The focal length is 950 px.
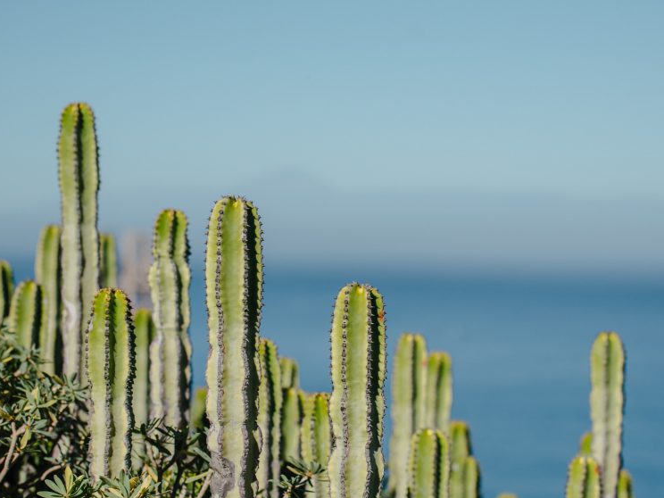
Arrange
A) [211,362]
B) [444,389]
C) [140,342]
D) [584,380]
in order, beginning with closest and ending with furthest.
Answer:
[211,362] → [140,342] → [444,389] → [584,380]

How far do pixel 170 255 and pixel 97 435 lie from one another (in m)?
1.95

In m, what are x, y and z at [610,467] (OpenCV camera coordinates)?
(2.48, 1.95, 8.45)

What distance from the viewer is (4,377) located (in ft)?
19.5

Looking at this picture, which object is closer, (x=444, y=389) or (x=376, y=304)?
(x=376, y=304)

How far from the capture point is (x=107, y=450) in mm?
5190

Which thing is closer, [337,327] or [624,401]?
[337,327]

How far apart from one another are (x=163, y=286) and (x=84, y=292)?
0.83m

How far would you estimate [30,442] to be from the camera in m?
5.93

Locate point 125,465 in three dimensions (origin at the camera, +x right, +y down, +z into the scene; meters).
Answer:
(-1.16, 1.21, 5.24)

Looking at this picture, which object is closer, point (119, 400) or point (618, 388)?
point (119, 400)

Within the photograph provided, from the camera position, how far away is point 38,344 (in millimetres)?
7797

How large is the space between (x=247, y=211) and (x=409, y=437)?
407 cm

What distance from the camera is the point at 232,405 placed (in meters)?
4.97

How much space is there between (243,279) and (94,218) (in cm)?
261

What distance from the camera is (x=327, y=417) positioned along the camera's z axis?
6.43 metres

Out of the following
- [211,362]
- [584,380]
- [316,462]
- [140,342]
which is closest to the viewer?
[211,362]

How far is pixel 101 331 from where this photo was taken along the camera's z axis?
17.0ft

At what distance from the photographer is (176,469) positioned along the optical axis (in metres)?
5.97

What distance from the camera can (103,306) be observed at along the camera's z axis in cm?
519

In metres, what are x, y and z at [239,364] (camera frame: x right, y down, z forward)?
(-0.49, 0.61, 4.97)

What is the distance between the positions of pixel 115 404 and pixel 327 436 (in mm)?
1756

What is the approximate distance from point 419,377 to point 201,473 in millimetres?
3441
